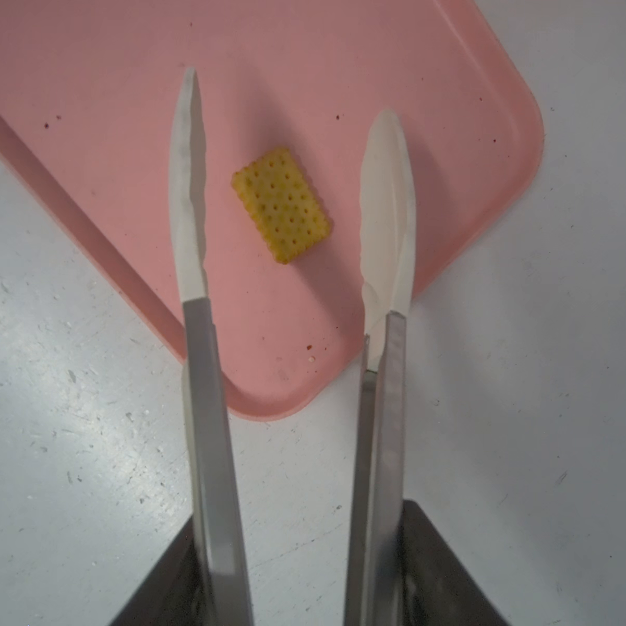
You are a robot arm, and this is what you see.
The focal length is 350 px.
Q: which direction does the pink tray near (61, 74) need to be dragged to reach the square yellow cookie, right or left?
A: Right
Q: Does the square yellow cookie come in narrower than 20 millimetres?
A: Nope
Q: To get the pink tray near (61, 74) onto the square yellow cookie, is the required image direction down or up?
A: Down
